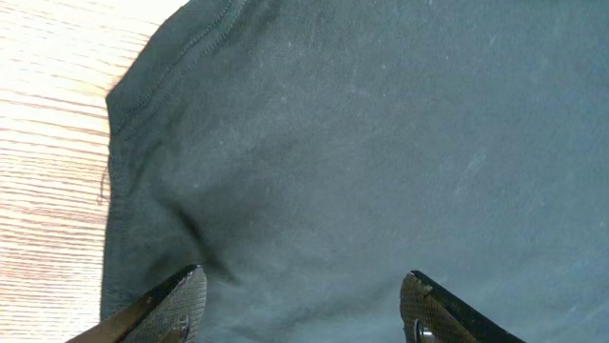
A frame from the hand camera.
The cloth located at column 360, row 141: how far in front of the fingers, along the direction the hand points?
140 millimetres.

Which way, and how far, should the hand shift sideways to be centered on the cloth?
40 millimetres to the right.

